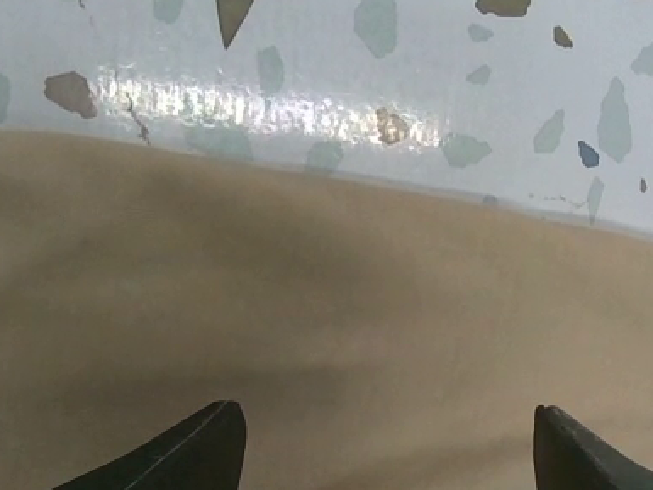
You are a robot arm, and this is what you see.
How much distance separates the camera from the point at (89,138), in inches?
6in

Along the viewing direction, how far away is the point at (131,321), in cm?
17cm

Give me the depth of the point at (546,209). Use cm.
21cm

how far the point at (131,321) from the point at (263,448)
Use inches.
2in

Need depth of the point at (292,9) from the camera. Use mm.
172mm

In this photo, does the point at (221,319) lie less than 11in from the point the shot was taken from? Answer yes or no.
Yes

